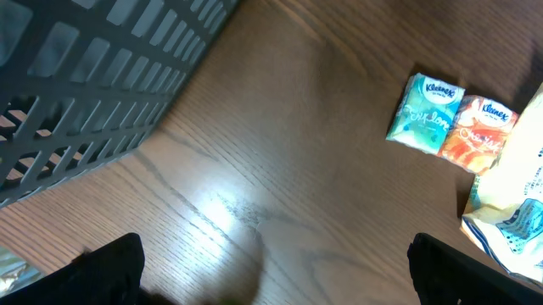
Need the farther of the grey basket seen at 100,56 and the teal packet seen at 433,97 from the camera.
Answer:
The teal packet.
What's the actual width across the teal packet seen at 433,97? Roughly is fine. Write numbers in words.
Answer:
Fifty-four millimetres.
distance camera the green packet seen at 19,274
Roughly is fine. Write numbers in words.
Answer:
Three hundred fifty-four millimetres.
